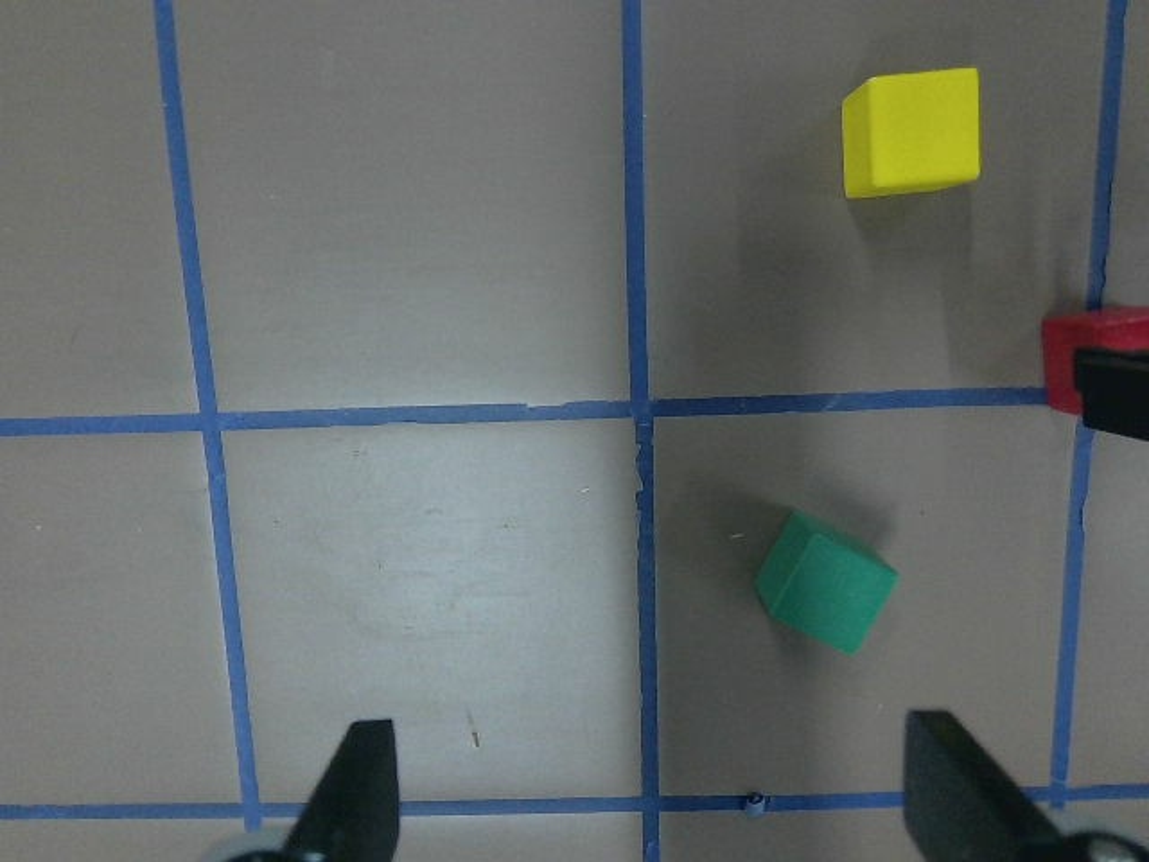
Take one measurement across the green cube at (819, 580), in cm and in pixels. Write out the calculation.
True size ≈ 6.4 cm
Edge pixels: (769, 553), (879, 613)
Size in the image = √((879 - 769)² + (613 - 553)²) = 125 px
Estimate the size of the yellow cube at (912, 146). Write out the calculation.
True size ≈ 5.3 cm
Edge pixels: (905, 73), (917, 191)
Size in the image = √((917 - 905)² + (191 - 73)²) = 119 px
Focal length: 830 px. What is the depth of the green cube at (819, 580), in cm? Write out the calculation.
Depth = focal length × true size / size in the image = 830 × 6.4 / 125 = 42.5 cm
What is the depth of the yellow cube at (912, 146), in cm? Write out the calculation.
Depth = focal length × true size / size in the image = 830 × 5.3 / 119 = 37.0 cm
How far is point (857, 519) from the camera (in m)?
0.465
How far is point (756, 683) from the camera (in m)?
0.483
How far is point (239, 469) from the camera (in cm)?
46.6
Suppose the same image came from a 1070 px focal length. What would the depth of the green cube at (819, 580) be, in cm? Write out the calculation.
Depth = focal length × true size / size in the image = 1070 × 6.4 / 125 = 54.8 cm
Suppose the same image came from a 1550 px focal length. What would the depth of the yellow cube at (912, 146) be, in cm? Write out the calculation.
Depth = focal length × true size / size in the image = 1550 × 5.3 / 119 = 69.0 cm
